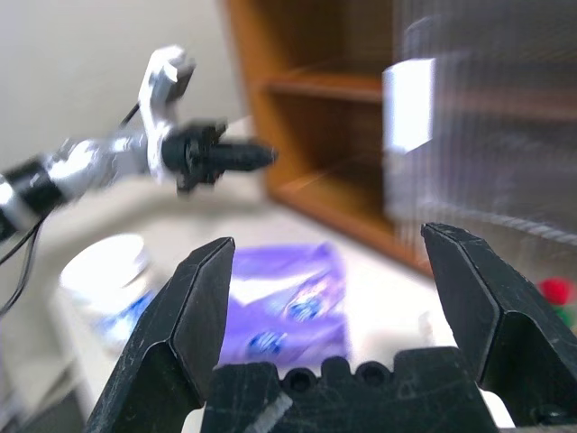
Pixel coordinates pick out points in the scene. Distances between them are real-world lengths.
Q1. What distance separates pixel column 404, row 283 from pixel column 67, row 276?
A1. They're about 10.8 in apart.

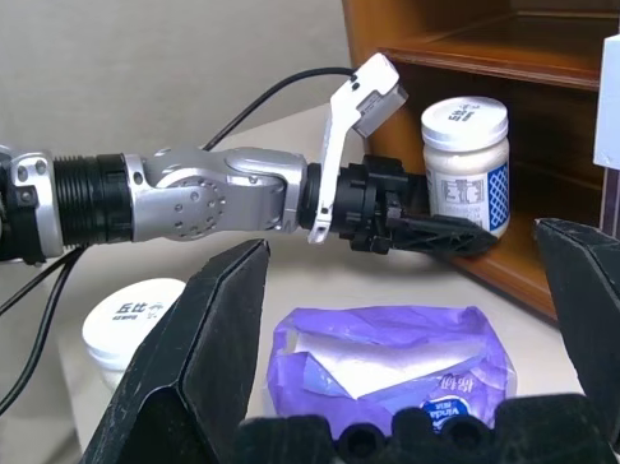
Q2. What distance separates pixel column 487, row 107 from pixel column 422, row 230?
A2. They're about 3.6 in apart.

